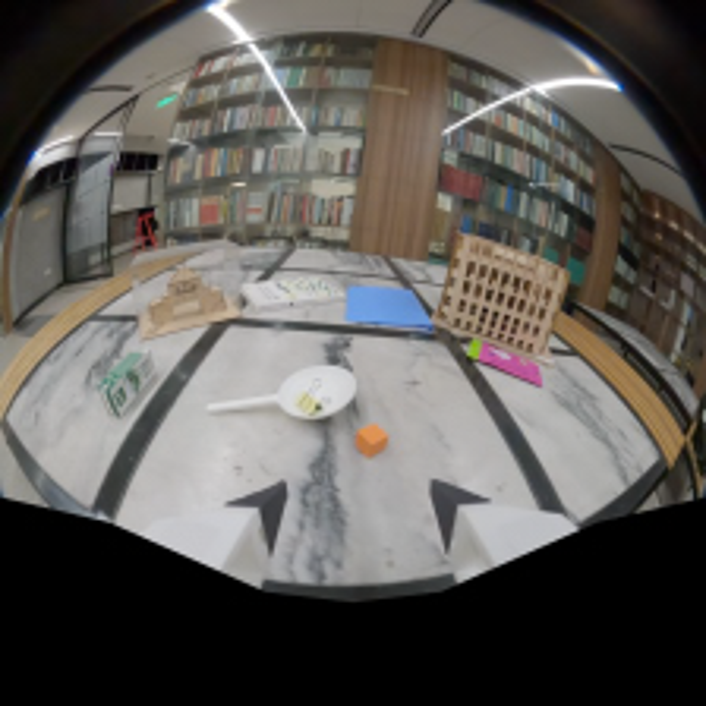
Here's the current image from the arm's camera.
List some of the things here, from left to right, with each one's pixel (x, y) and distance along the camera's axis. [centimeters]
green box: [130, 376]; 33.4 cm
red chair: [143, 231]; 342.9 cm
wooden building model: [187, 300]; 58.0 cm
white frying pan: [335, 386]; 41.6 cm
orange cube: [370, 439]; 32.7 cm
blue folder: [392, 307]; 80.3 cm
pink card: [486, 354]; 62.2 cm
wooden lattice rack: [505, 297]; 64.1 cm

